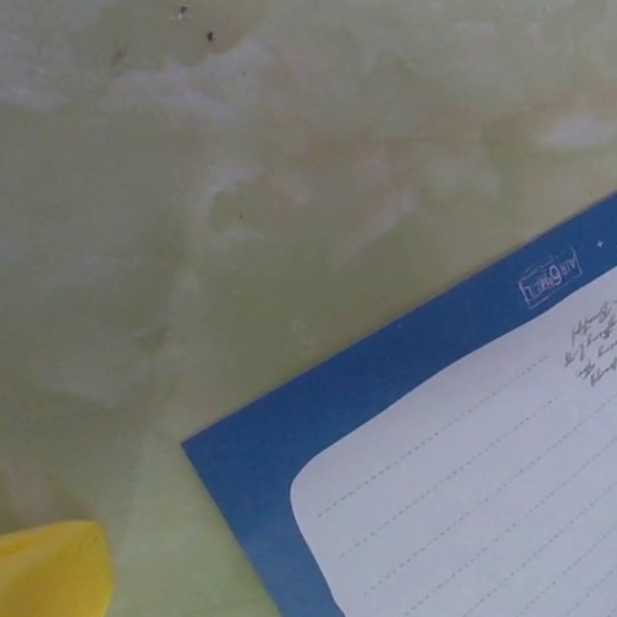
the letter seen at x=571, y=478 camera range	138 mm
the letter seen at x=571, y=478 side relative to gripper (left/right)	right
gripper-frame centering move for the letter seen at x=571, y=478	37 mm right and 25 mm down
